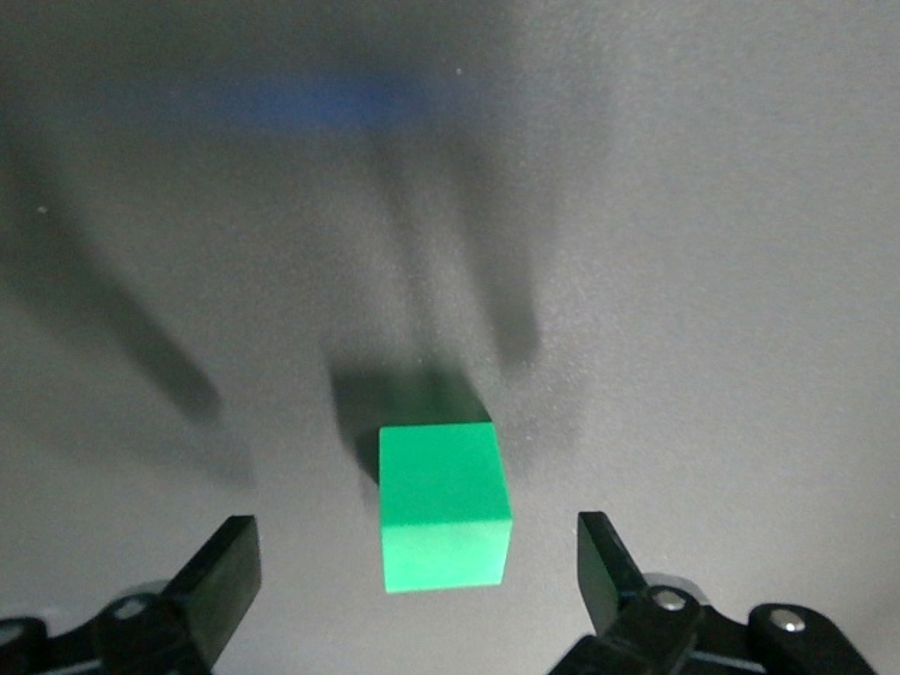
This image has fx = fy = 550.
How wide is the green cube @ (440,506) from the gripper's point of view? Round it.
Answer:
3 cm
